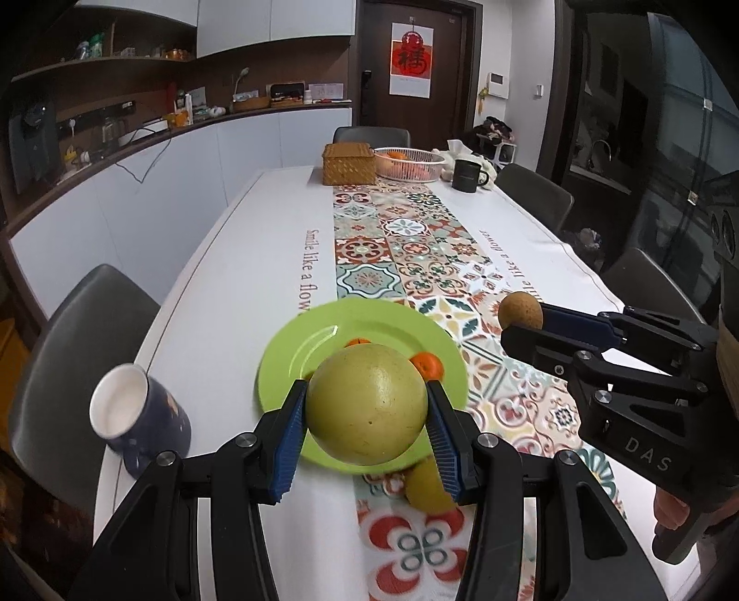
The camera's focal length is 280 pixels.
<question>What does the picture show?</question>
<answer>A black gripper holds a round yellowish-green fruit over a plate on a long dining table, while a second gripper on the right holds a small brown round object.</answer>
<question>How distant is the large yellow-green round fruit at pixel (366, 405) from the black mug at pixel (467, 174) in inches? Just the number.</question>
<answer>35.2</answer>
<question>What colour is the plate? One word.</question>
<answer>Green</answer>
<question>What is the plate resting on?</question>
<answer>A white table with a patterned covering</answer>
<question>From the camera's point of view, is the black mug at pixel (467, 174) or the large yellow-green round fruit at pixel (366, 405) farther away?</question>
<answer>black mug</answer>
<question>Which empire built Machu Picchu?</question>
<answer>The Inca Empire</answer>
